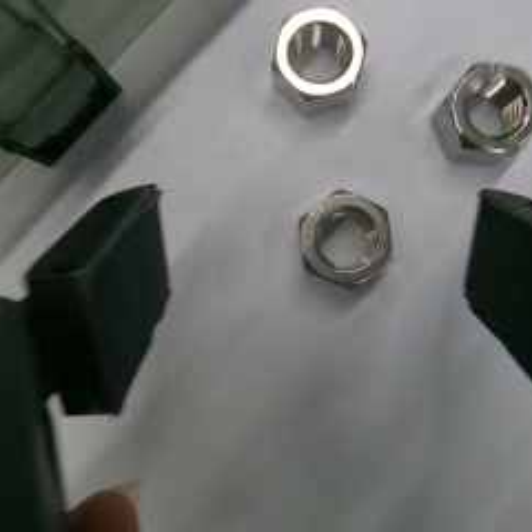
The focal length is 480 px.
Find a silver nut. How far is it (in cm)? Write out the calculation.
Position in the image: (318, 29)
Endpoints: (276, 51), (360, 72)
Span in pixels = √((360 − 276)² + (72 − 51)²) = 87 px
Actual span ≈ 2.0 cm
Distance from the camera = focal length × actual span / span in pixels = 480 × 2.0 / 87 = 11.0 cm
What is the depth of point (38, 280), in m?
0.070
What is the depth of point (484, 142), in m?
0.110
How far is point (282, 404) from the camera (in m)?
0.121
